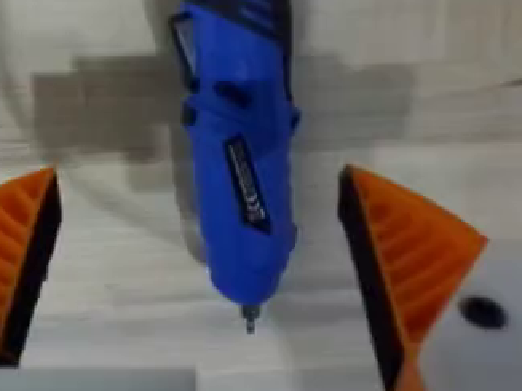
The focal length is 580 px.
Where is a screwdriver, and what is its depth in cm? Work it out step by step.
Position in the image: (229, 86)
Opposite edges: (184, 106), (290, 97)
Size in the image = sqrt((290 - 184)**2 + (106 - 97)**2) = 106 px
Real size ~ 4.8 cm
Depth = focal length * real size / size in the image = 580 * 4.8 / 106 = 26.3 cm
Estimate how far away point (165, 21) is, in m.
0.277
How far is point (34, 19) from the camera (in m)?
0.273
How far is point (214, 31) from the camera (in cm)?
24.5
